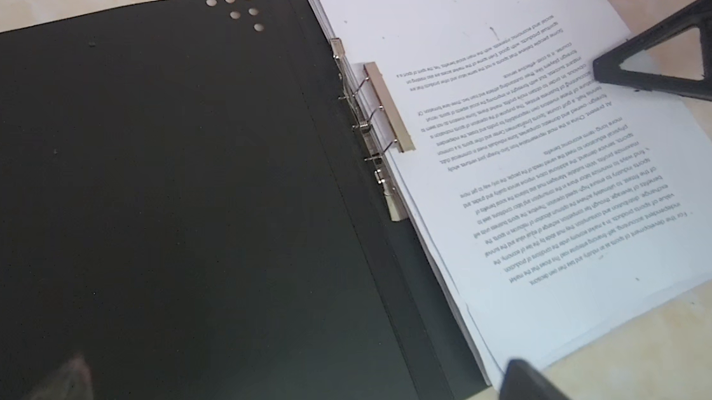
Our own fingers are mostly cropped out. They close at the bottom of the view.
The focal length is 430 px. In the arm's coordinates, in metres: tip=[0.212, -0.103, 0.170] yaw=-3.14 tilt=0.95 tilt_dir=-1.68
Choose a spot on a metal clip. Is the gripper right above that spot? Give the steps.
Metal clip: at (388, 110)
Spot straight below the gripper: (243, 380)
Gap right in the picture: about 0.091 m
Gap up in the picture: about 0.154 m
Picture right, in the arm's axes = (cos(yaw), sin(yaw)) = (cos(-3.14), sin(-3.14)) = (-1.000, -0.002)
Picture up, in the arm's axes = (-sin(yaw), cos(yaw)) = (0.002, -1.000)
Move = gap right * picture right + gap up * picture up = 0.091 * (-1.000, -0.002) + 0.154 * (0.002, -1.000) = (-0.091, -0.154) m
New position = tip + move = (0.212, -0.103) + (-0.091, -0.154) = (0.121, -0.257) m
Distance to move = sqrt((-0.091)^2 + (-0.154)^2) = 0.179 m
Lined up (within 0.02 m)? 0.179 >= 0.02, so no
